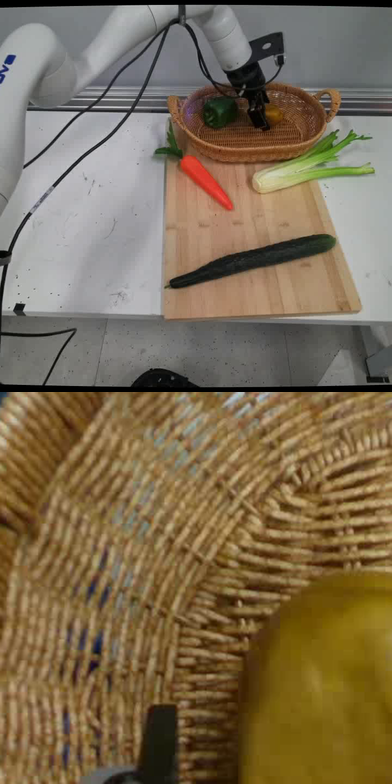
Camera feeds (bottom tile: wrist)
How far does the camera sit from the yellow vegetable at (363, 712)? About 184 mm.
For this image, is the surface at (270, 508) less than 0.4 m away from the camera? yep
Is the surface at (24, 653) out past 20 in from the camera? nope
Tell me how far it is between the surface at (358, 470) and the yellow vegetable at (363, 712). It's about 94 mm.
